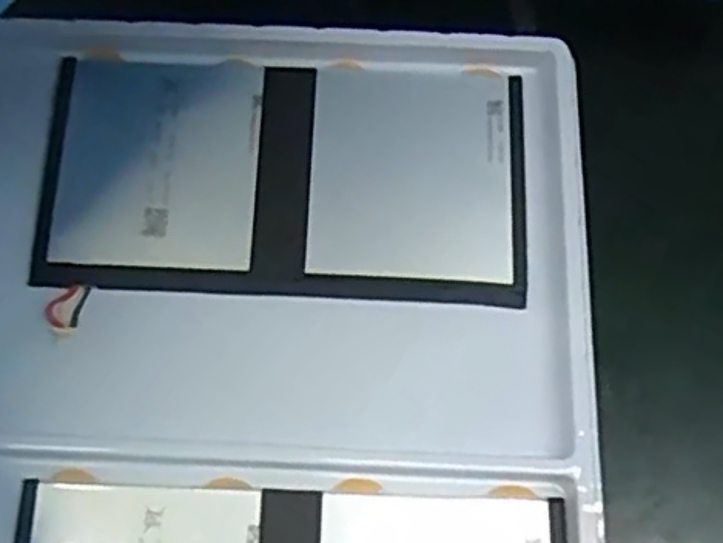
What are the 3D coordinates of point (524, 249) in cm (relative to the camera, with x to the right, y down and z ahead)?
(5.8, -0.8, 32.2)

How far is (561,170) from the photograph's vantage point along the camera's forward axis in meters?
0.331

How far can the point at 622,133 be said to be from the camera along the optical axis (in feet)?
1.275

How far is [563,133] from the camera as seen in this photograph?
0.335 metres

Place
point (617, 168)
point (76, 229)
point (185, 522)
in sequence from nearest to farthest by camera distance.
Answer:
point (185, 522), point (76, 229), point (617, 168)

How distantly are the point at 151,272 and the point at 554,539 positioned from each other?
162 mm

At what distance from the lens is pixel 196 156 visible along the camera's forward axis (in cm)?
32.9

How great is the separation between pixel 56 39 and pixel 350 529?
0.211 metres

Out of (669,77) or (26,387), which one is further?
(669,77)

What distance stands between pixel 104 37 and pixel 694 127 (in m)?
0.246

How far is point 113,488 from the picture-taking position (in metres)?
0.290

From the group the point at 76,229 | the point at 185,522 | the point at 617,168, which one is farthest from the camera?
the point at 617,168

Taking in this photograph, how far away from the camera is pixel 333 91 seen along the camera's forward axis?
0.345m

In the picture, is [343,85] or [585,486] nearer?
[585,486]

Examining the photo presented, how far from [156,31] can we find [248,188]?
0.073 meters

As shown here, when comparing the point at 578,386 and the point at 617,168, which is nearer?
the point at 578,386

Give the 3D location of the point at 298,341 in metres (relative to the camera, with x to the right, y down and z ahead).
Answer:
(-0.022, 0.024, 0.309)

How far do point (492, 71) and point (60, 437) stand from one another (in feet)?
0.681

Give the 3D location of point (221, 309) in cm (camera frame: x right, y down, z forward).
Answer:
(-4.9, 1.3, 31.0)

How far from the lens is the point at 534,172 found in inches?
13.08

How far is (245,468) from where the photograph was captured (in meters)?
0.294

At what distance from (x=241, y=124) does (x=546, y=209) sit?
11.6cm

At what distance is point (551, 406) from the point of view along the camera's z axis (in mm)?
305
